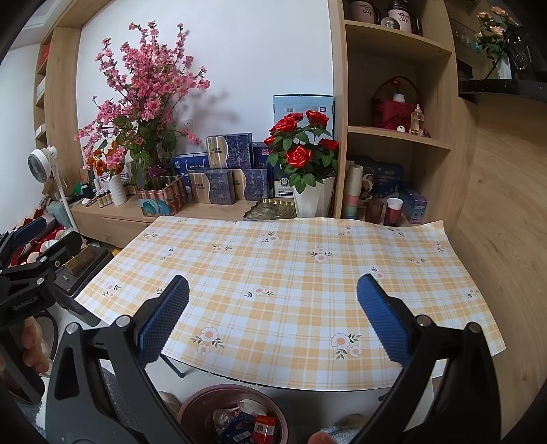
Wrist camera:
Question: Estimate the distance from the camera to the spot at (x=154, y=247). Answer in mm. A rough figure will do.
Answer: Its depth is about 643 mm.

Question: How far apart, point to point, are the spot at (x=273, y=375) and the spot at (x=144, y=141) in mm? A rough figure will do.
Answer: Around 1151 mm.

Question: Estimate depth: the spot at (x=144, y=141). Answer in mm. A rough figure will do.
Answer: Looks like 912 mm.

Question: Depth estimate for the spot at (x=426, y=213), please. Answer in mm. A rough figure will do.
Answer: The spot at (x=426, y=213) sits about 723 mm away.

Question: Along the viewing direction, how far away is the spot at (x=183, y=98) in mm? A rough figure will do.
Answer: Estimated at 970 mm.

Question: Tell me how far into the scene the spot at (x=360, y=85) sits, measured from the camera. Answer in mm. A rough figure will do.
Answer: Roughly 761 mm.

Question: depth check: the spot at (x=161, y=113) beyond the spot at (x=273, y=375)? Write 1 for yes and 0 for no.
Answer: 1

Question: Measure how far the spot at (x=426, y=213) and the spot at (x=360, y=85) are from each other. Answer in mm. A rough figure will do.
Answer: approx 642 mm

